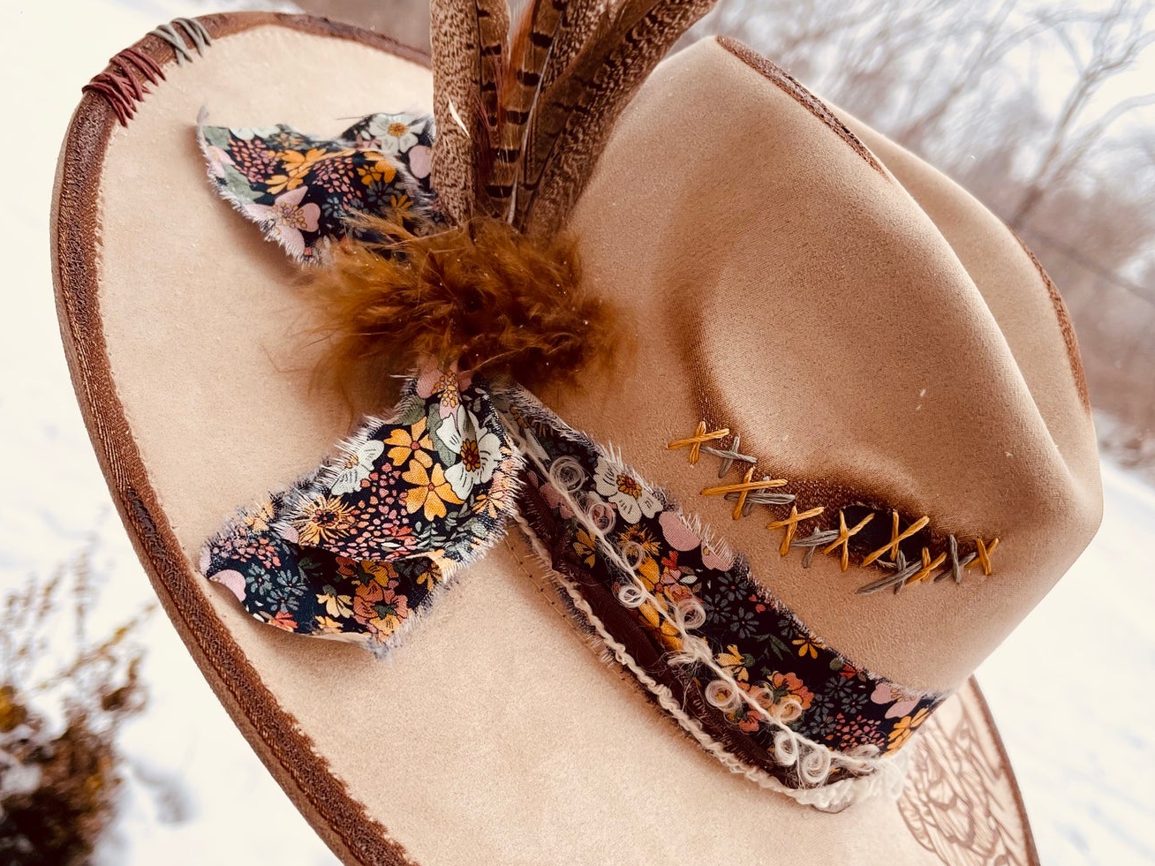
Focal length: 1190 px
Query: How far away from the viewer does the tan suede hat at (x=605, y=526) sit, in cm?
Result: The tan suede hat at (x=605, y=526) sits about 32.6 centimetres away.
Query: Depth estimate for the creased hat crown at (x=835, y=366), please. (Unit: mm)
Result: Roughly 299 millimetres from the viewpoint.
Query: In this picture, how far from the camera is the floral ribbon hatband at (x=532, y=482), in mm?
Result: The depth is 336 millimetres.
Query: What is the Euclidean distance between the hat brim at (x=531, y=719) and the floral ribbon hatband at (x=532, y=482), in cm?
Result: About 6.7 centimetres, straight-line.
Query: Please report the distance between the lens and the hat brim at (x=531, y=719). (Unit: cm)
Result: I'd say 31.5 centimetres.
